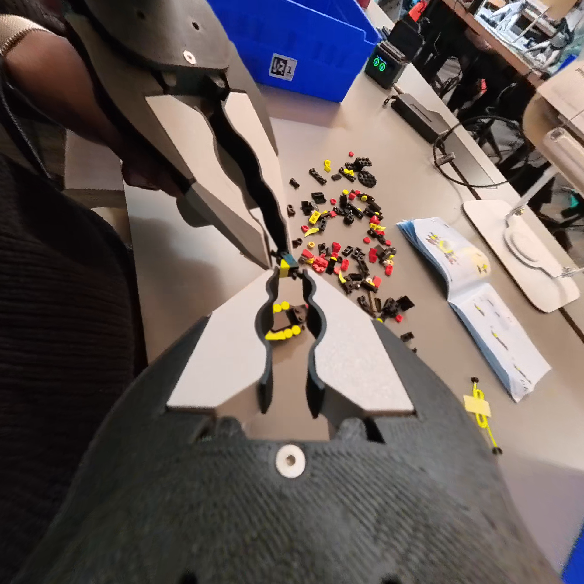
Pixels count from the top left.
Query: How much depth separates the surface at (169, 143) from the surface at (522, 236), in meters?
Result: 0.327
Query: Figure out the depth difference between the surface at (560, 446) and the closer surface at (61, 296)
In meters, please.
Result: 0.142
Query: Let me know the depth of the surface at (68, 2). In meters, please.
Result: 0.104
Query: How far from the surface at (560, 446) is the surface at (20, 330), in meters?
Result: 0.486
Query: Depth of the surface at (537, 406) from the viewer, in meters?
Result: 0.292
Query: Is the surface at (20, 330) less than 0.07 meters from the camera? True or false?
Result: False
Query: Measure the straight-line distance from the surface at (537, 406) to the surface at (522, 236). In meters, please.
Result: 0.307
